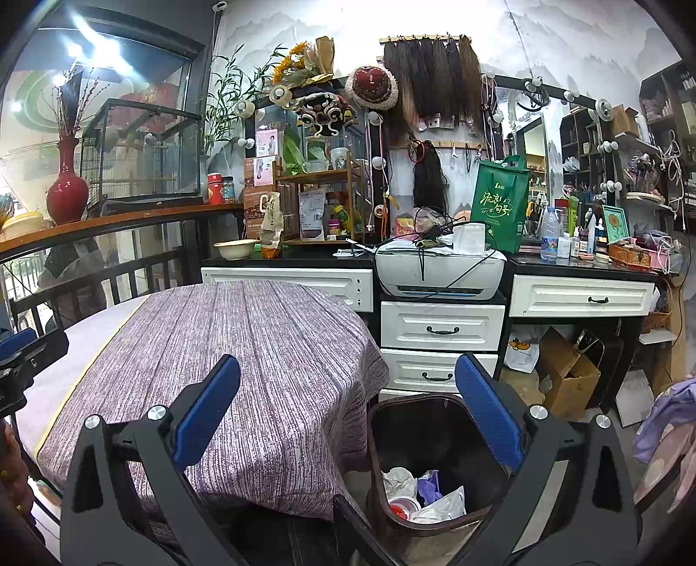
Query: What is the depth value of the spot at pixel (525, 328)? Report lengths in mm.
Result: around 1041 mm
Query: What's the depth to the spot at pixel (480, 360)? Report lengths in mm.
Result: around 832 mm
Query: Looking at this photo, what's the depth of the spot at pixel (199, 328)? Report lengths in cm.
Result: around 47.1 cm
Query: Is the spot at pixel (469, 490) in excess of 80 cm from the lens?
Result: no
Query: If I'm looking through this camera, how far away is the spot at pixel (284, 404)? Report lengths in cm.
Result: around 27.0 cm
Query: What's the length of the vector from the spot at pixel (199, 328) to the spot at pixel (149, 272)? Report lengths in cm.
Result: around 131.1 cm
